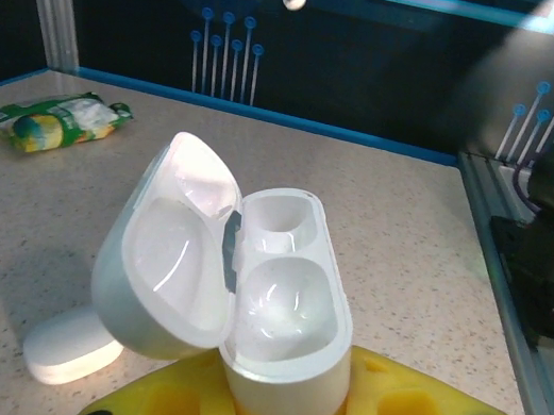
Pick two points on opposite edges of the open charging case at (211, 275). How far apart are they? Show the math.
True size ≈ 4.0 cm
Opposite edges: (118, 219), (349, 358)
Size in pixels = √((349 - 118)² + (358 - 219)²) = 270 px
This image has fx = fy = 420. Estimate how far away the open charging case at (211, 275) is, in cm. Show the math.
Depth = focal length · true size / size in pixels = 420 · 4.0 / 270 = 6.2 cm
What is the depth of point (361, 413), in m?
0.062
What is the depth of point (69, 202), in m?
0.409
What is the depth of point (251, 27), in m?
0.669
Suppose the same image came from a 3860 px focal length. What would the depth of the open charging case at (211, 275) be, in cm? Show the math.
Depth = focal length · true size / size in pixels = 3860 · 4.0 / 270 = 57.2 cm
